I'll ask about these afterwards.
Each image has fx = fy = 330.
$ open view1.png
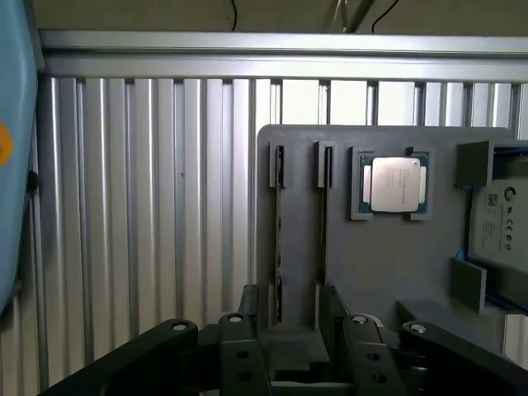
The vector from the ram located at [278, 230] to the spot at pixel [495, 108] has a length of 0.21 meters.
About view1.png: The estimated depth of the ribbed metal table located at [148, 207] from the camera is 0.27 meters.
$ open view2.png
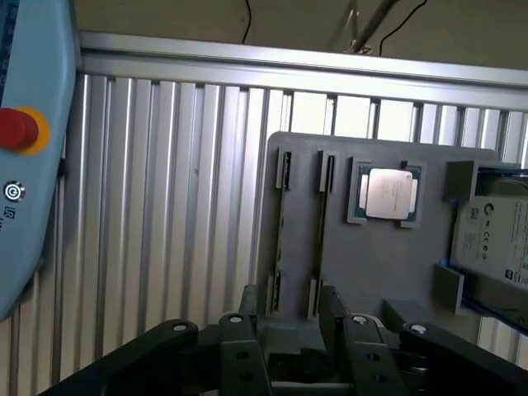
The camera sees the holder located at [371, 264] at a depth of 0.30 meters.
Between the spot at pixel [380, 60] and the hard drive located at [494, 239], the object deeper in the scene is the spot at pixel [380, 60].
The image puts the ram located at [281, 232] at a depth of 0.28 meters.
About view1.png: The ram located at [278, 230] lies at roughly 0.25 meters from the camera.
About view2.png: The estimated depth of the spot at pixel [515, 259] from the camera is 0.22 meters.
